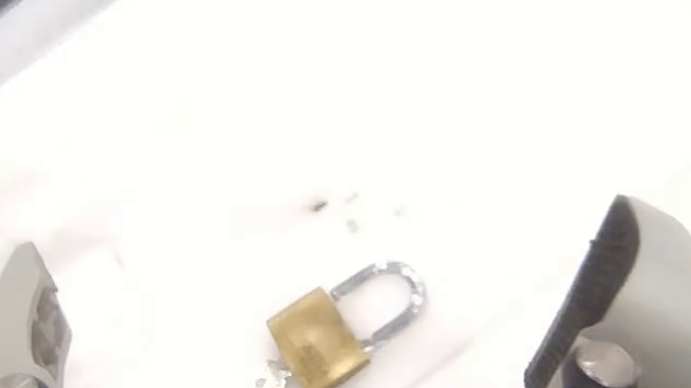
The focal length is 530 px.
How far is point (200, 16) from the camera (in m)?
0.423
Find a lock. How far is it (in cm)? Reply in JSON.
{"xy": [319, 350], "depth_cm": 24.5}
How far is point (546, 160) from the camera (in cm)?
27.6
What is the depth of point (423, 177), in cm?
29.3
